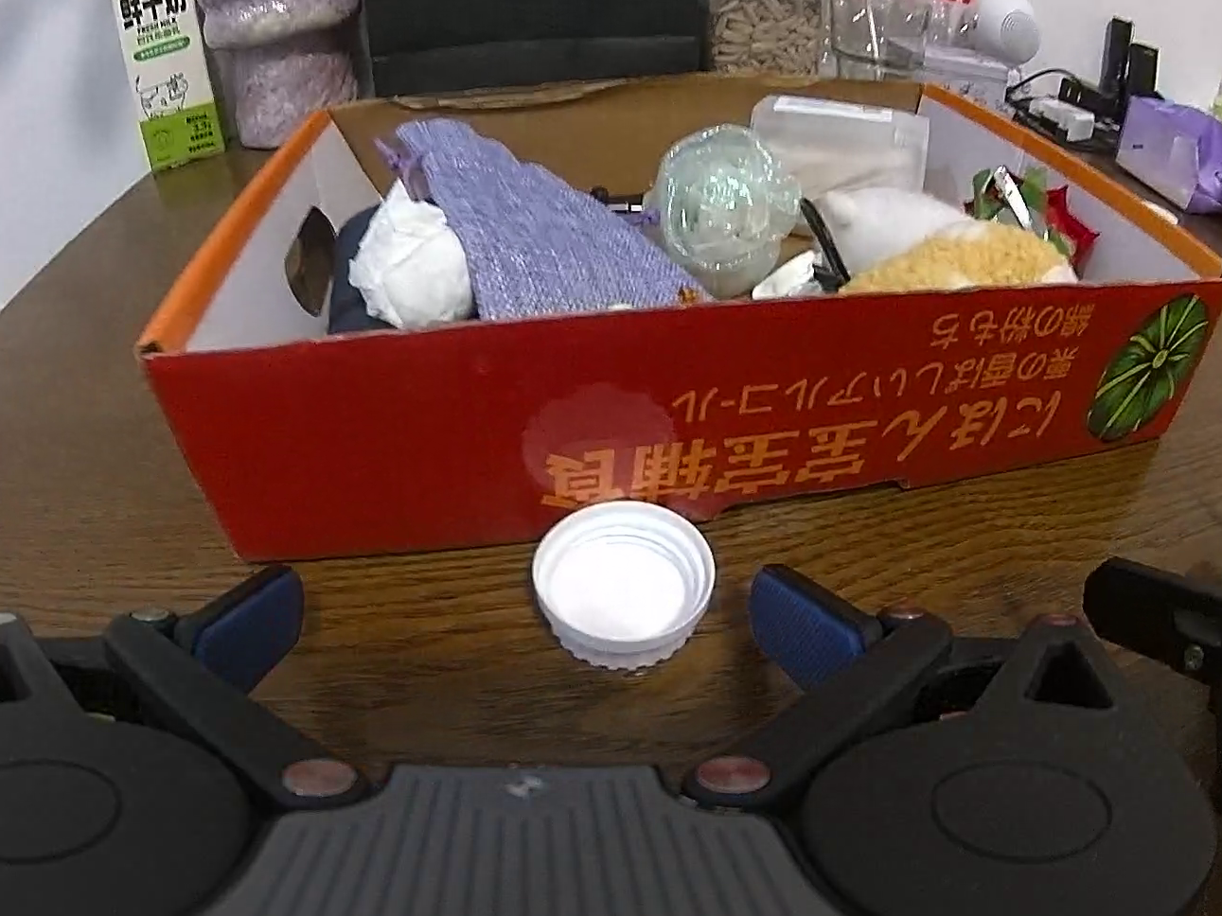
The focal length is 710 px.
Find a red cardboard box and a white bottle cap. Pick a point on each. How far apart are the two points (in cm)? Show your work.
Red cardboard box: at (724, 417), depth ≈ 15.9 cm
White bottle cap: at (622, 585), depth ≈ 15.6 cm
Difference in the image plane ≈ 4.5 cm
Depth difference = 15.9 − 15.6 = 0.3 cm
Distance = √(difference in the image plane² + depth difference²) = √(4.5² + 0.3²) = 4.5 cm
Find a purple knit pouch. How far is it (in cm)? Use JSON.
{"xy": [525, 228], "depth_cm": 21.8}
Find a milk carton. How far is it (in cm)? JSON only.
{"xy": [166, 48], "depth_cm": 49.3}
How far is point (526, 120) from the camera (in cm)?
33.6
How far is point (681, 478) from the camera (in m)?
0.17
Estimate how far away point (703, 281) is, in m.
0.26
